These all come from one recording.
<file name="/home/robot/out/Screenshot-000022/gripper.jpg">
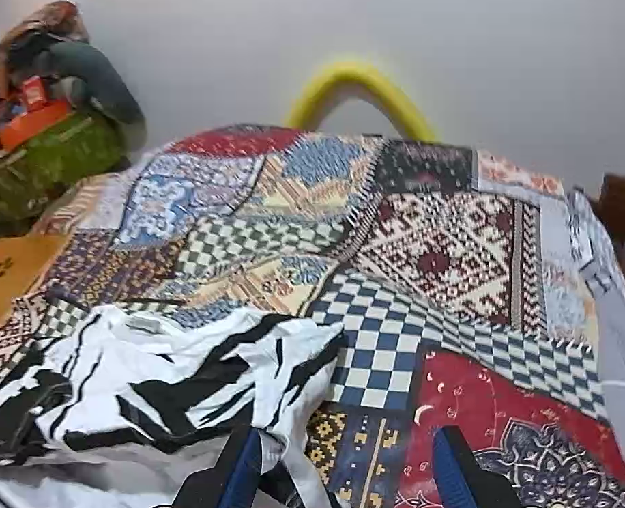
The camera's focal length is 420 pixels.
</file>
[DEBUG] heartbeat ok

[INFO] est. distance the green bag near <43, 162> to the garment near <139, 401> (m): 1.419
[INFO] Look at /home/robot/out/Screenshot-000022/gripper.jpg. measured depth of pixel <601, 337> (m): 0.335
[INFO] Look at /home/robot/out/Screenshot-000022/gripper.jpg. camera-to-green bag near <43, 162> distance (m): 1.297
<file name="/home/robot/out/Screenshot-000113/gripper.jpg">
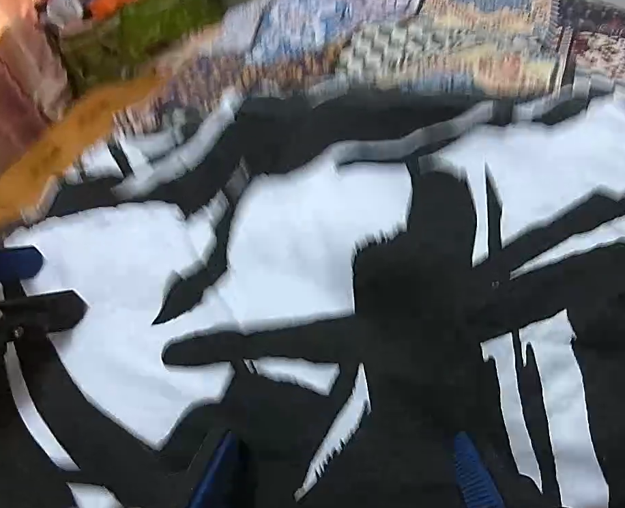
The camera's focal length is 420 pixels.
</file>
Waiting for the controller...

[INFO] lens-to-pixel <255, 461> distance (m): 0.111
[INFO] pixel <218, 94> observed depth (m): 0.489
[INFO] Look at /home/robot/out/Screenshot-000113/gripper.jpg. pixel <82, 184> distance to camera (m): 0.255
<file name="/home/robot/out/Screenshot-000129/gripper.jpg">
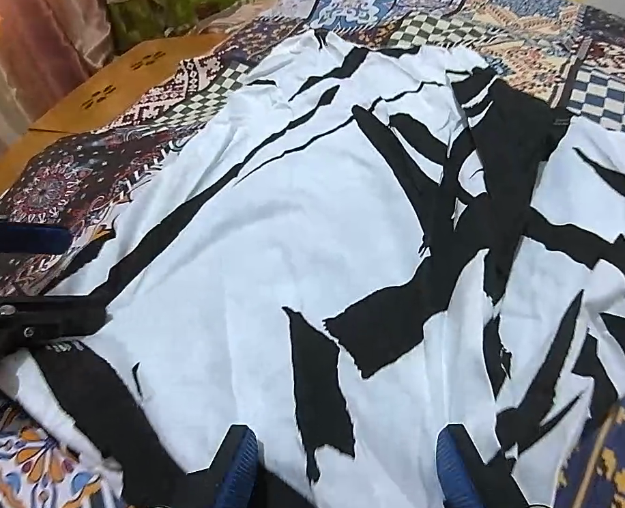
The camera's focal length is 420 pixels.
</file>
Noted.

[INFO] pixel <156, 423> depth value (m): 0.130
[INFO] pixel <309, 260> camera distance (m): 0.164
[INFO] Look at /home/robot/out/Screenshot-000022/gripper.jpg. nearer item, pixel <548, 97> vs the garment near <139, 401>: garment near <139, 401>
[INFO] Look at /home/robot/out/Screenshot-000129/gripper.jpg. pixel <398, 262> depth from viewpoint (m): 0.154
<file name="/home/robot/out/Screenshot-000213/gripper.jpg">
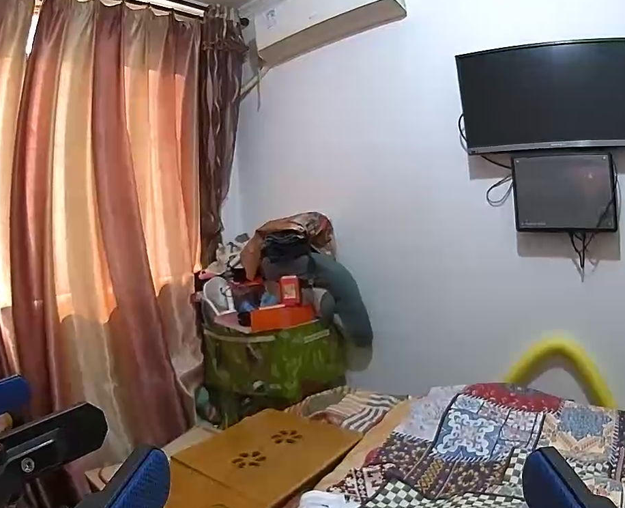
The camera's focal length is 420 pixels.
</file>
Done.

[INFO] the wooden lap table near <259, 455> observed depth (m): 0.887
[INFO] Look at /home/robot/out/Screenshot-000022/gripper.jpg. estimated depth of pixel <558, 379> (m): 0.280
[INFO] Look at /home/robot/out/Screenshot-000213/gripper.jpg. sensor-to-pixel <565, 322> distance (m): 1.395
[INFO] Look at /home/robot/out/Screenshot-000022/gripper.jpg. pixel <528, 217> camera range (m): 0.472
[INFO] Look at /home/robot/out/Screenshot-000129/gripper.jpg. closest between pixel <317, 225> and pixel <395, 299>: pixel <395, 299>
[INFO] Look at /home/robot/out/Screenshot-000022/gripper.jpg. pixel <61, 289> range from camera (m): 0.538
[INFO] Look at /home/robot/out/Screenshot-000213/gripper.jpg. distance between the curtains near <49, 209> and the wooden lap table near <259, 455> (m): 1.330
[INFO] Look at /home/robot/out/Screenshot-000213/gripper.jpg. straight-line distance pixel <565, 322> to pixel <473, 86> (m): 0.995
